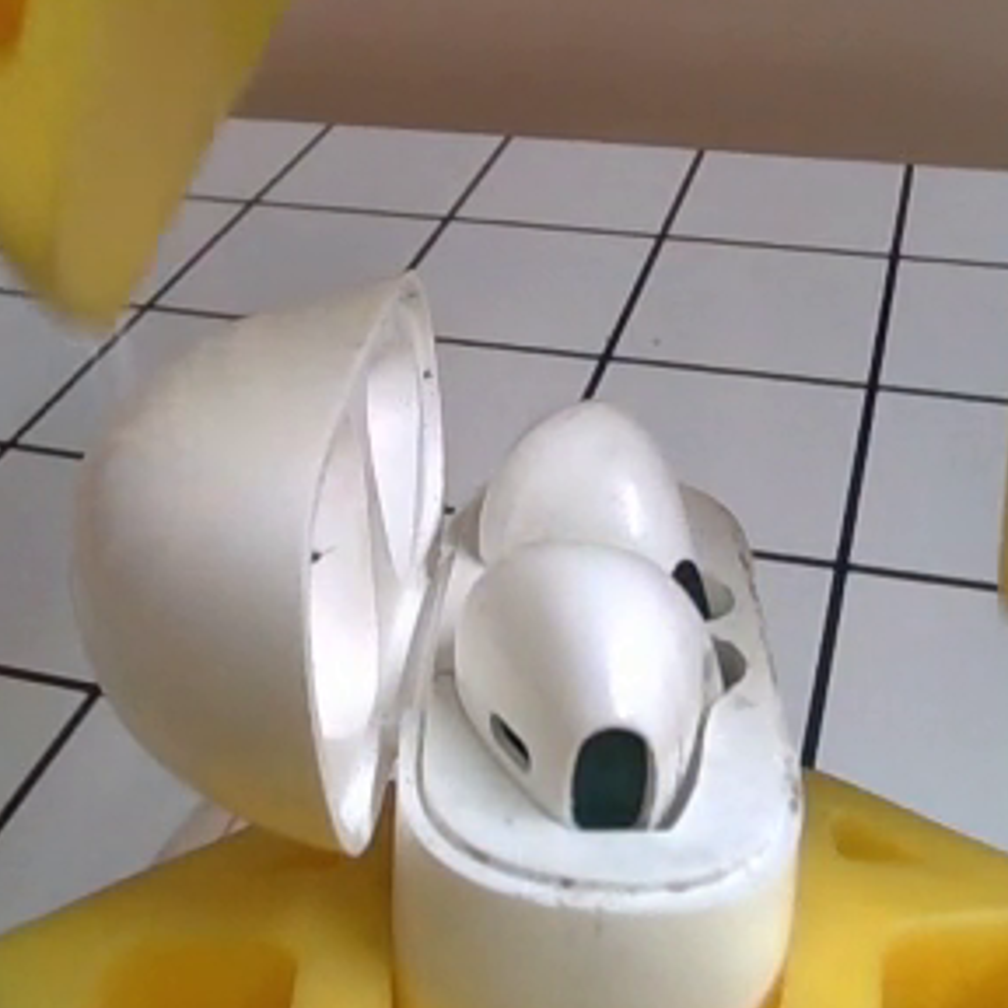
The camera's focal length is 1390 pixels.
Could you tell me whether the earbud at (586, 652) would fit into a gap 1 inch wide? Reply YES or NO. YES.
